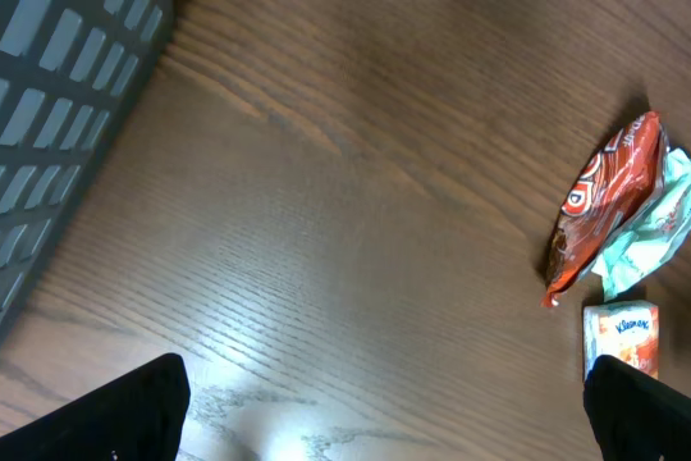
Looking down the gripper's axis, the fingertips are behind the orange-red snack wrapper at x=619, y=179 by 0.226 m.
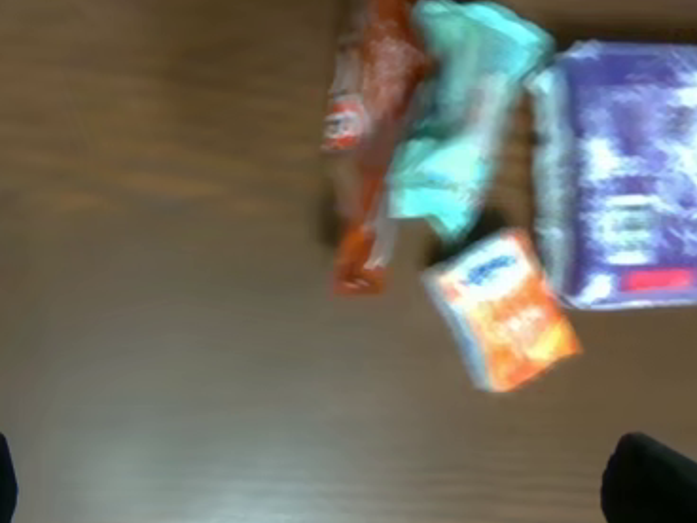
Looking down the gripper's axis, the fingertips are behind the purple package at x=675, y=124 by 0.217 m.
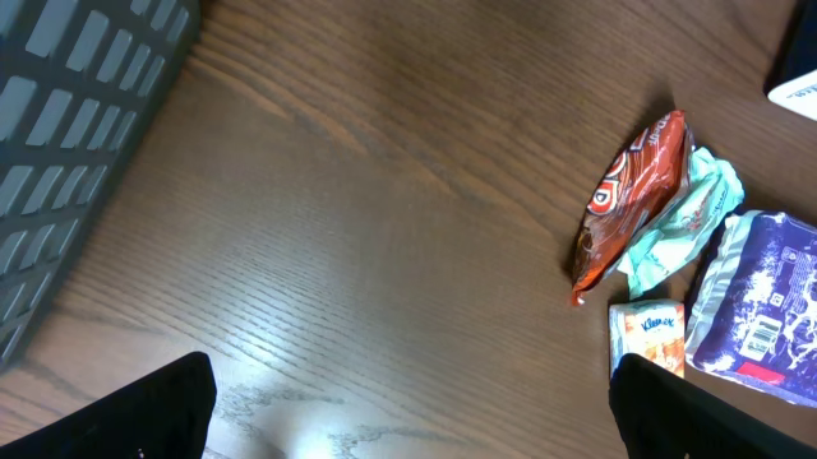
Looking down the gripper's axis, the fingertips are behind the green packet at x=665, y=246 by 0.196 m.
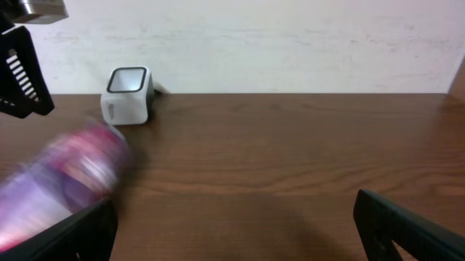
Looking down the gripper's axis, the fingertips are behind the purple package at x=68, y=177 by 0.140 m.
